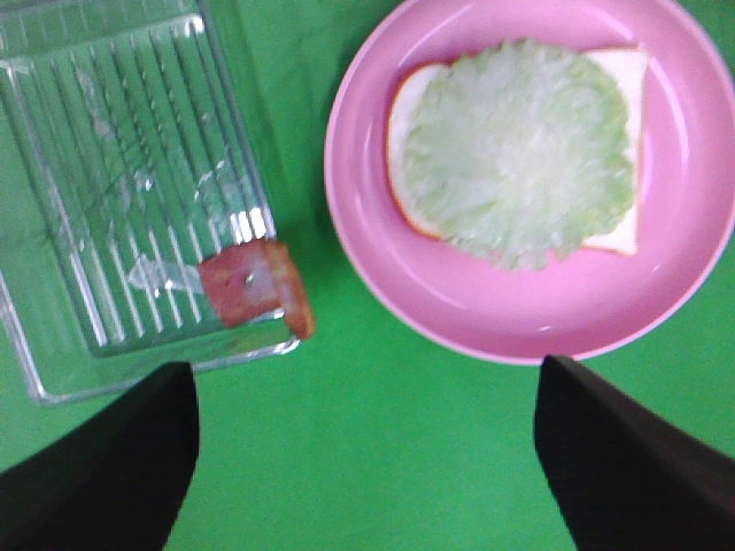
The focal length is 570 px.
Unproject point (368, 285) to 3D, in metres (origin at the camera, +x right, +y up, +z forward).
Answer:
(0.001, -0.018, 0.288)

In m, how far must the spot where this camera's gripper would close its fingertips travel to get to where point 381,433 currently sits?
0.23

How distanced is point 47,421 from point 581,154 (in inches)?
12.86

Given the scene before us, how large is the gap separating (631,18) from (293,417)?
278 mm

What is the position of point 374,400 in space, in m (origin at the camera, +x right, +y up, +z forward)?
(0.005, -0.087, 0.329)

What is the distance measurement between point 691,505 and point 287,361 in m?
0.27

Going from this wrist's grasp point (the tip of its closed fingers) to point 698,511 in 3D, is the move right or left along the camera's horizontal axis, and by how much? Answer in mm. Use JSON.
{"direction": "right", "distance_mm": 39}

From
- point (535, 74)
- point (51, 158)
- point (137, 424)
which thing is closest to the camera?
point (137, 424)

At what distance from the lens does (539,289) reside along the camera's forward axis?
31.8cm

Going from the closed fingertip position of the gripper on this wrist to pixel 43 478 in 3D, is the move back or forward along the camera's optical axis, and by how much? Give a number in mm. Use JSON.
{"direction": "back", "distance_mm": 45}

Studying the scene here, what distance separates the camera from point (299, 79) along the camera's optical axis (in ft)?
1.00

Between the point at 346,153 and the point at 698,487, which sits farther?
the point at 346,153

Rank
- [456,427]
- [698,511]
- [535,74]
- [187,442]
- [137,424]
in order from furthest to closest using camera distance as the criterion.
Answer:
1. [456,427]
2. [535,74]
3. [187,442]
4. [137,424]
5. [698,511]

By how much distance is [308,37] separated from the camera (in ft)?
0.99

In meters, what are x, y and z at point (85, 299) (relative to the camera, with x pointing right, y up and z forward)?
(-0.155, -0.027, 0.317)

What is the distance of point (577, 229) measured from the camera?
294mm

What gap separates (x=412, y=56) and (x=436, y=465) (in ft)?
0.76

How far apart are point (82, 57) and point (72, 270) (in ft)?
0.37

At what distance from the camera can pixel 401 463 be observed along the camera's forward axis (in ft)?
1.10

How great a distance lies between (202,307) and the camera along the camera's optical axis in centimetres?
31.8

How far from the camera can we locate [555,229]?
0.29 m

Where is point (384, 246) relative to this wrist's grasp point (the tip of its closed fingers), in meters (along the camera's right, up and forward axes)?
(0.010, 0.034, 0.181)

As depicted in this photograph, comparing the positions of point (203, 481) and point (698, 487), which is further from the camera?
point (203, 481)

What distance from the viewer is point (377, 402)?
0.33 metres

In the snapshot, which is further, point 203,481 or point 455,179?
point 203,481

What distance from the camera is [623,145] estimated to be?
28.6cm

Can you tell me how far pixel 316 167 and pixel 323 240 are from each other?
41 millimetres
